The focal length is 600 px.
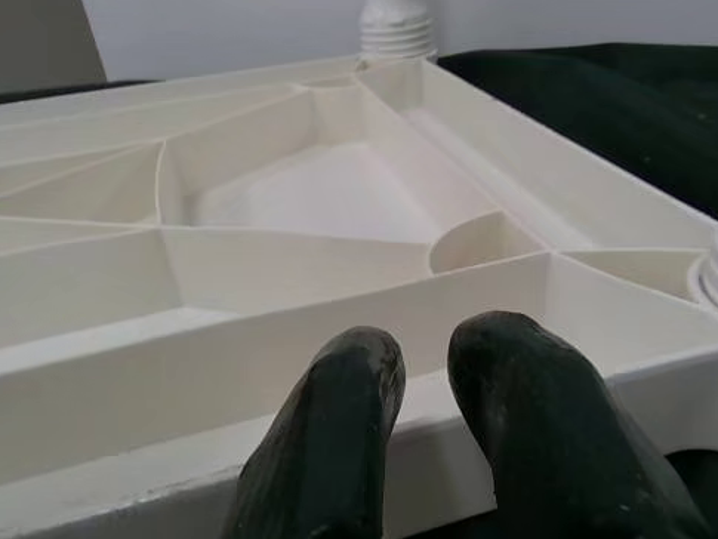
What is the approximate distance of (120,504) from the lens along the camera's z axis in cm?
10.5

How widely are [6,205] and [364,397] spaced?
0.218 m

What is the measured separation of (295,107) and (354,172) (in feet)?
0.160

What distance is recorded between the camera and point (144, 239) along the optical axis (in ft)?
0.648

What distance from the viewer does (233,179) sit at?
0.968ft

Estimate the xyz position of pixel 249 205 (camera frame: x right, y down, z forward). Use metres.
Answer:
(-0.049, -0.029, 0.275)

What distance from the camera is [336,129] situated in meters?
0.333

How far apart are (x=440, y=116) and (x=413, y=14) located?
120 mm

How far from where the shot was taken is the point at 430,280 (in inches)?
5.97

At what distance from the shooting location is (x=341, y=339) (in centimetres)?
9.0

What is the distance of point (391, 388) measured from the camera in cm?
8.2

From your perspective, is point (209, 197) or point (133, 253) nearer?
point (133, 253)

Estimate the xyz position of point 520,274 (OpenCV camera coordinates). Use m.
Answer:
(0.043, 0.001, 0.160)

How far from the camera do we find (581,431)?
64 millimetres

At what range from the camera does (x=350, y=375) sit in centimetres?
7.6

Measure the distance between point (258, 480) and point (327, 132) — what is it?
285mm

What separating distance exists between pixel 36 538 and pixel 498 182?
8.65 inches

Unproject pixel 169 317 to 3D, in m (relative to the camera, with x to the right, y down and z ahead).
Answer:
(-0.064, 0.016, 0.207)
